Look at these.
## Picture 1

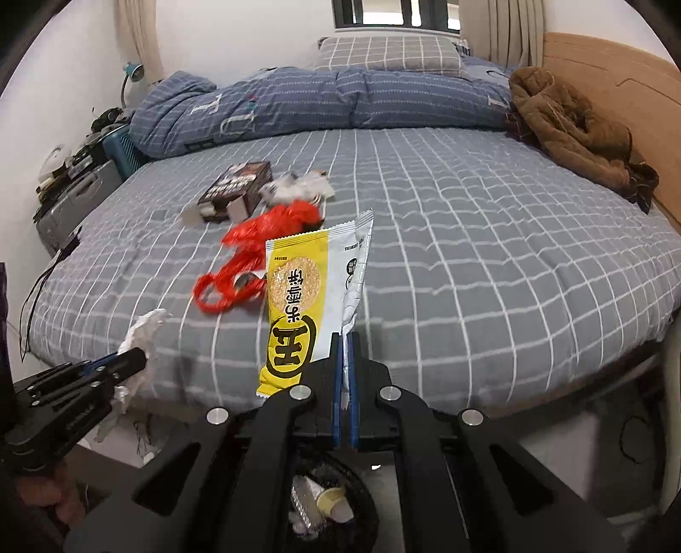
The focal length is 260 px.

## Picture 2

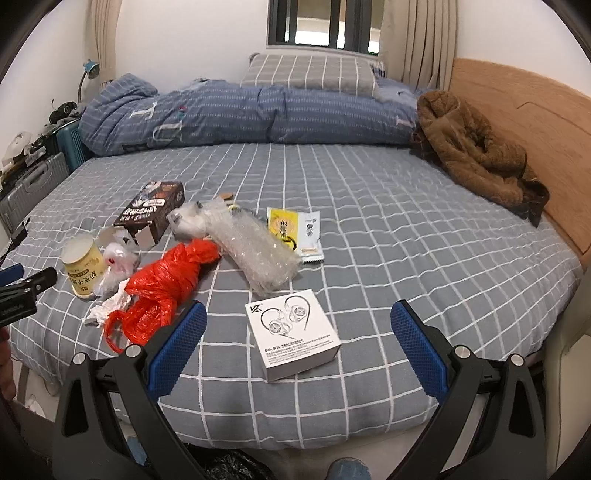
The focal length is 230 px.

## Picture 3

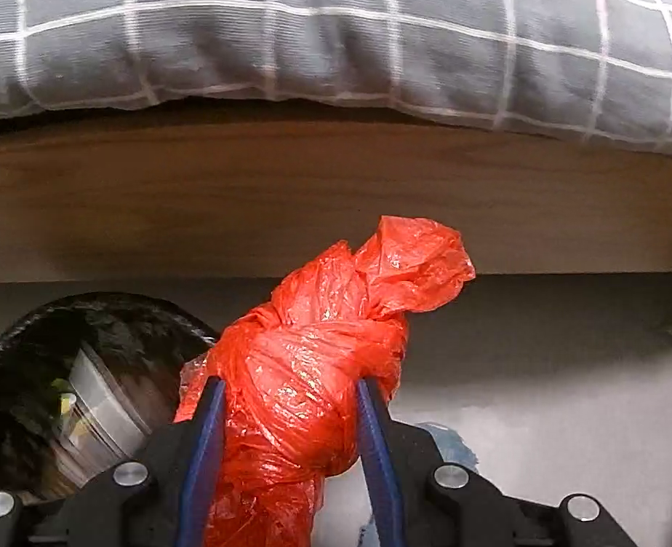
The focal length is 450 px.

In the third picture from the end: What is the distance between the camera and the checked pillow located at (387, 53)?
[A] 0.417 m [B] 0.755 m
[B] 0.755 m
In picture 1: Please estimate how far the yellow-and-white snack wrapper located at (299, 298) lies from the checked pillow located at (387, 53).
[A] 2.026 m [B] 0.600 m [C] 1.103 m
[C] 1.103 m
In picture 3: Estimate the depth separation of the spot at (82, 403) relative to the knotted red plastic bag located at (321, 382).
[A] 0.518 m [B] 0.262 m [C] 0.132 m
[B] 0.262 m
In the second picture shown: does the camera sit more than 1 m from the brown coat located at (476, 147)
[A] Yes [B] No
[B] No
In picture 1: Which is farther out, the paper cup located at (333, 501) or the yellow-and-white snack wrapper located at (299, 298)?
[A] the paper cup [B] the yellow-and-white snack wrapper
[A] the paper cup
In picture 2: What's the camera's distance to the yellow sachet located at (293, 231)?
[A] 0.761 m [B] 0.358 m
[B] 0.358 m
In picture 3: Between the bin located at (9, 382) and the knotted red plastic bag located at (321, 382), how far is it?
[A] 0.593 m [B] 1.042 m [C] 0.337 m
[C] 0.337 m
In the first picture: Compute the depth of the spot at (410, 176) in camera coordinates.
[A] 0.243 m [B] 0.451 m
[B] 0.451 m
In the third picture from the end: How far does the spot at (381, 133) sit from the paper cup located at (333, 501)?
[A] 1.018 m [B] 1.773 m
[A] 1.018 m
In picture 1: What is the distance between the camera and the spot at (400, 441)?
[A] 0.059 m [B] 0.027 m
[A] 0.059 m
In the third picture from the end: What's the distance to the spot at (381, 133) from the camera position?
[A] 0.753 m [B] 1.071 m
[A] 0.753 m
